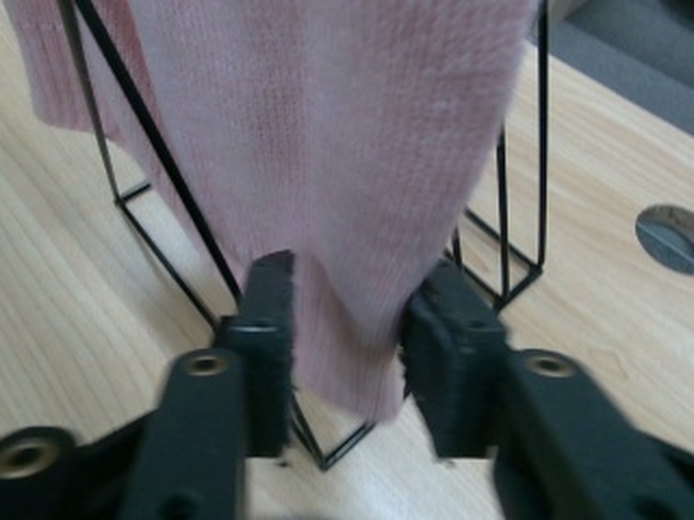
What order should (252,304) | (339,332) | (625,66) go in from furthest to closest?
(625,66)
(339,332)
(252,304)

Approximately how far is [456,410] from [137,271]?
0.708 feet

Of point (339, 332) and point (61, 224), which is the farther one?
point (61, 224)

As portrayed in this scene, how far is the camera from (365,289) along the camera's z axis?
0.325 feet

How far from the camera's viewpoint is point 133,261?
0.826ft

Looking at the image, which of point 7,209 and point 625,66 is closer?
point 7,209

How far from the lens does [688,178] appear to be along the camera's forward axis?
0.316 m

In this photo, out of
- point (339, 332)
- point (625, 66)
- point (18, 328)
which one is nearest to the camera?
point (339, 332)

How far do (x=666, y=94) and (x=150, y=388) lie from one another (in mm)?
1451

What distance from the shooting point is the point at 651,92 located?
1.256 metres

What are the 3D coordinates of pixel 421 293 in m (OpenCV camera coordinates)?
(0.014, 0.007, 0.094)

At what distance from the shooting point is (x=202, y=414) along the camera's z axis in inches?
2.35

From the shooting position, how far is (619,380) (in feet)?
0.800

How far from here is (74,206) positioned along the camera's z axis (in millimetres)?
265

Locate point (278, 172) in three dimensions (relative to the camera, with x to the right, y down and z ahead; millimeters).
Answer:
(-17, -22, 115)

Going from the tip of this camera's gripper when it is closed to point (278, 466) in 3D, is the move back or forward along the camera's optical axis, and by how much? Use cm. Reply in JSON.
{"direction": "forward", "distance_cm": 9.5}

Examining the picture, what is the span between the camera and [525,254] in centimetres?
27.4

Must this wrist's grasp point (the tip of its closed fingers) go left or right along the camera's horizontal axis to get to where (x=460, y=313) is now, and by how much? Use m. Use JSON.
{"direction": "right", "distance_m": 0.021}

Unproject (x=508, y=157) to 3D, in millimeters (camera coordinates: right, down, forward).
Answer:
(103, -66, 313)

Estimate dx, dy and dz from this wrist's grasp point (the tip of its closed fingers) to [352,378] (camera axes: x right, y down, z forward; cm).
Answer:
(0.2, 2.8, 3.2)

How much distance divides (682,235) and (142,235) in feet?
1.037

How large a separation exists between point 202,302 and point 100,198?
0.097 meters

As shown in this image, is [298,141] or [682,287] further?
[682,287]

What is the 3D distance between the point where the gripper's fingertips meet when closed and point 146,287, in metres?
0.170

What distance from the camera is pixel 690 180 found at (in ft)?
1.033

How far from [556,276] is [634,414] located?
77 mm

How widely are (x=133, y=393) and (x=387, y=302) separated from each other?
172mm
